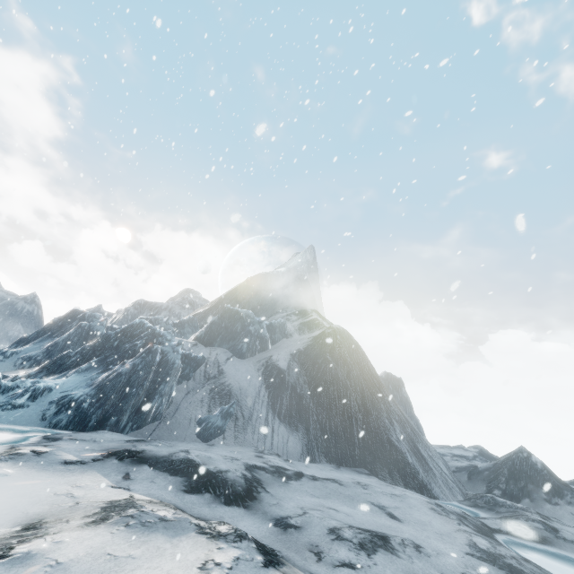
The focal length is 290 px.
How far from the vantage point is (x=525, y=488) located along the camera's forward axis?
20.6 metres

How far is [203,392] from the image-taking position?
57.1ft

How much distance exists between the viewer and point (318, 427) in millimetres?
17438

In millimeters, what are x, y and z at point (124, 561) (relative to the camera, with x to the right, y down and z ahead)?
(-1991, 3362, 3510)

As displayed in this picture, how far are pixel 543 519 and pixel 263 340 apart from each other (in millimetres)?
18864

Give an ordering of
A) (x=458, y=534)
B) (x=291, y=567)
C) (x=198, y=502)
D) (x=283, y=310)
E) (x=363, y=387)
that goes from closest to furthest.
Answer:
(x=291, y=567)
(x=198, y=502)
(x=458, y=534)
(x=363, y=387)
(x=283, y=310)

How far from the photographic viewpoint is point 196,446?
12.9 metres

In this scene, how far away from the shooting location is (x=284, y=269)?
5294 cm

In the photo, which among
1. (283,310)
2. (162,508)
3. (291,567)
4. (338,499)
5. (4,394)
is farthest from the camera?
(283,310)

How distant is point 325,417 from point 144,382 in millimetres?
10828

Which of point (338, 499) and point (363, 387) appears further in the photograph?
point (363, 387)

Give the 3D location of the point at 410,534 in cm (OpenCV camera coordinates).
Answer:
(330, 664, 768)

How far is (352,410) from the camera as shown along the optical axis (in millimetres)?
19062

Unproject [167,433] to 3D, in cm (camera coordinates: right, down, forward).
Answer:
(-578, 707, 1384)

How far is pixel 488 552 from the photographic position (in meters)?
7.36

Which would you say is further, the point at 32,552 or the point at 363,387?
the point at 363,387

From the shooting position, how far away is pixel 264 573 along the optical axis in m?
3.77

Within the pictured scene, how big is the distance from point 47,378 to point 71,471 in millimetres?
9861

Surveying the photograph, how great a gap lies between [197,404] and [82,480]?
9884 millimetres

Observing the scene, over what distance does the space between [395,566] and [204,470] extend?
5119mm

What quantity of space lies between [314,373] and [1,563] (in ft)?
61.6

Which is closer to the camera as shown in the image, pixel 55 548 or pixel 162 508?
pixel 55 548

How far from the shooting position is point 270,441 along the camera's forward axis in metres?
15.0
